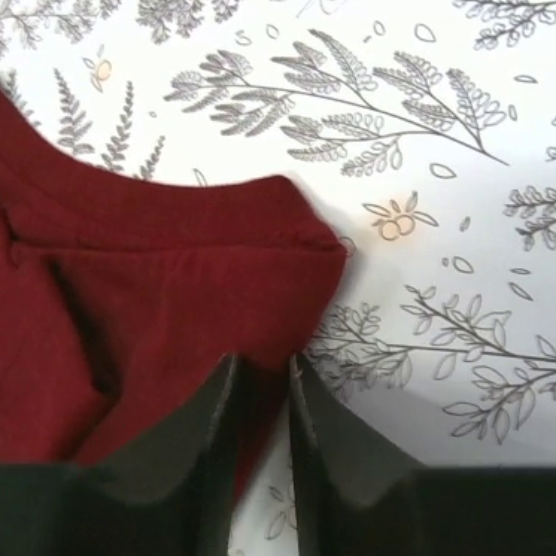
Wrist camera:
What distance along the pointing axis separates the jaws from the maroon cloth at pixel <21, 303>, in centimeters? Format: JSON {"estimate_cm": 4}
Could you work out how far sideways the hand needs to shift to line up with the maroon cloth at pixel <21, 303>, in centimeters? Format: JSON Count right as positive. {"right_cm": -8}
